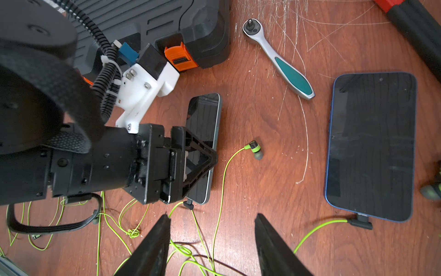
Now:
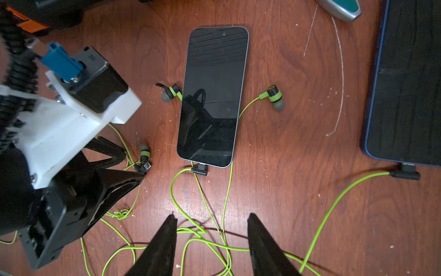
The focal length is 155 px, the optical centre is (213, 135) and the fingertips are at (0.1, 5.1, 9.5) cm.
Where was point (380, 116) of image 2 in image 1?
[337, 172]
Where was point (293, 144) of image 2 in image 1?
[270, 188]
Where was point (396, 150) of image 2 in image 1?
[350, 202]
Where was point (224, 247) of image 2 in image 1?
[212, 272]
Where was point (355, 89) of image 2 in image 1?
[317, 148]
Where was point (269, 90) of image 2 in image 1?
[250, 144]
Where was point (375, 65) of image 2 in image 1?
[329, 132]
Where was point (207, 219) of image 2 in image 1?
[200, 246]
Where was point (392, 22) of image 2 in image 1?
[337, 103]
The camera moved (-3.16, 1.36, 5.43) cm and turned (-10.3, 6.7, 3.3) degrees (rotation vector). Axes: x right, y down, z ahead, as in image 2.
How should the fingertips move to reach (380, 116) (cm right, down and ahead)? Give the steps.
Match in image 1: (337, 172)
Lens distortion: small
Without the rotation = (337, 172) rotated by (10.3, -6.7, -3.3) degrees = (308, 136)
Parallax in x = 308 - 380 = -72 px
Pixels from centre = 308 - 213 = 95 px
Depth = (focal length × move right - pixels from centre × move ahead) / parallax = (155 × (-3.16) - 95 × 5.43) / (-72) = (-489.8 - 515.85) / (-72) = -1005.65 / (-72) = 14.0 cm
Right of the camera ≈ 15.2 cm
Down from the camera ≈ -1.6 cm
Offset = (right, down, depth) - fingertips = (15.2, -1.6, 14.0) - (0.1, 5.1, 9.5) = (15.1, -6.7, 4.5) cm
Between the fingers? no
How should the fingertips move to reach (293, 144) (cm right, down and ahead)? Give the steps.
Match in image 1: (270, 188)
Lens distortion: small
Without the rotation = (270, 188) rotated by (10.3, -6.7, -3.3) degrees = (250, 155)
Parallax in x = 250 - 293 = -43 px
Pixels from centre = 250 - 213 = 37 px
Depth = (focal length × move right - pixels from centre × move ahead) / parallax = (155 × (-3.16) - 37 × 5.43) / (-43) = (-489.8 - 200.91) / (-43) = -690.71 / (-43) = 16.1 cm
Right of the camera = (x - centre x) × depth / focal length = (293 - 213) × 16.1 / 155 = 8.3 cm
Down from the camera = (y - centre y) × depth / focal length = (144 - 135) × 16.1 / 155 = 0.9 cm
Offset = (right, down, depth) - fingertips = (8.3, 0.9, 16.1) - (0.1, 5.1, 9.5) = (8.2, -4.2, 6.6) cm
Between the fingers? no
